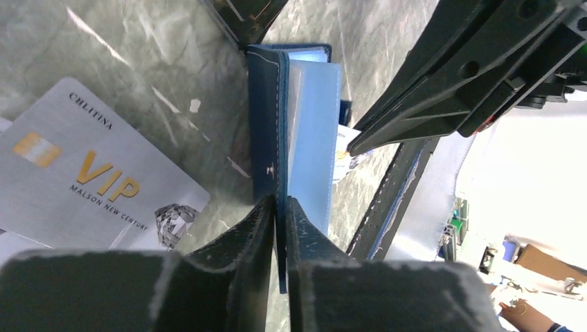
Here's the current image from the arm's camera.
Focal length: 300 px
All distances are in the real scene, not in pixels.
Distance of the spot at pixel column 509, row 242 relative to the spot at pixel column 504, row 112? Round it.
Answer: Around 2.51 metres.
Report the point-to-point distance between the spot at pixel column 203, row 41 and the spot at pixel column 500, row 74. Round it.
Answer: Around 0.16 metres.
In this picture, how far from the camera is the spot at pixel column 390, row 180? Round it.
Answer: Around 0.39 metres.
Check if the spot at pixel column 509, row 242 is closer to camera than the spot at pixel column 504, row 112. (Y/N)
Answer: N.
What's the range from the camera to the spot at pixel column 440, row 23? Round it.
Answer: Around 0.16 metres.
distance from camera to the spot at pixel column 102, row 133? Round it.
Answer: Around 0.12 metres.
